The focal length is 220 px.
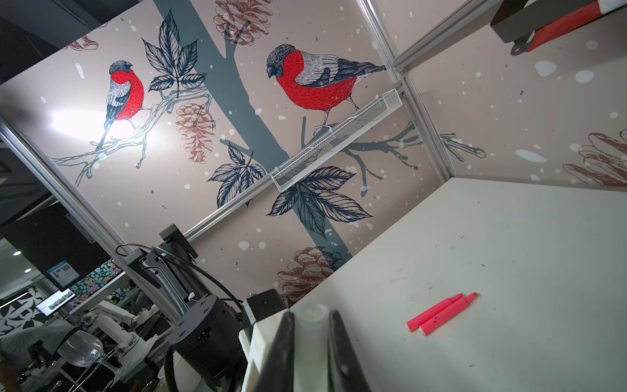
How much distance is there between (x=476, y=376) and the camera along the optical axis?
0.328 m

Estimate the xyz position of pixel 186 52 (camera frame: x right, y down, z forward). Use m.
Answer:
(-0.371, -0.392, 0.644)

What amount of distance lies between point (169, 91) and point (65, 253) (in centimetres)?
56.8

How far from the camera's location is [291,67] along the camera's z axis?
0.709 meters

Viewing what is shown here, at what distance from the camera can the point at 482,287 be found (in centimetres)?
42.4

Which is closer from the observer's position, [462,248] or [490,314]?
[490,314]

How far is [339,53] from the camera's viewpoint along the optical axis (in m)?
0.731

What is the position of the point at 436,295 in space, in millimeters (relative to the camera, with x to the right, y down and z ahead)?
(254, 193, 469)

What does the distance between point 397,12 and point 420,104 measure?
270 mm

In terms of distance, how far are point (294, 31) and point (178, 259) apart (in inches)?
26.91

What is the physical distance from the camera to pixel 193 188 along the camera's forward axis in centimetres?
69.6

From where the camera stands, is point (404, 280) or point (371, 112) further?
point (371, 112)

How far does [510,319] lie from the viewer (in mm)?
359

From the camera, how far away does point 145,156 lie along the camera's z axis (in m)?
0.656

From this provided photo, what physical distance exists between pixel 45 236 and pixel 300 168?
78.0 centimetres

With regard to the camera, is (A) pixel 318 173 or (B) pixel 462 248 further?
(A) pixel 318 173

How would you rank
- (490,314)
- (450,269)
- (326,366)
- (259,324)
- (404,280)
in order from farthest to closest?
1. (404,280)
2. (450,269)
3. (490,314)
4. (259,324)
5. (326,366)

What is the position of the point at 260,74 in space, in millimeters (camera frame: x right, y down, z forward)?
(-165, -355, 693)

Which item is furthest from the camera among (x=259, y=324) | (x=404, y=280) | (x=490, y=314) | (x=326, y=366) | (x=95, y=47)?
(x=95, y=47)

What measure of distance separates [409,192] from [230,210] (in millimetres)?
641

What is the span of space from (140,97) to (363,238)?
32.27 inches

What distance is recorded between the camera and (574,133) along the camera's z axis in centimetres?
47.0

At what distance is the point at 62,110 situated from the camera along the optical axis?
598 mm
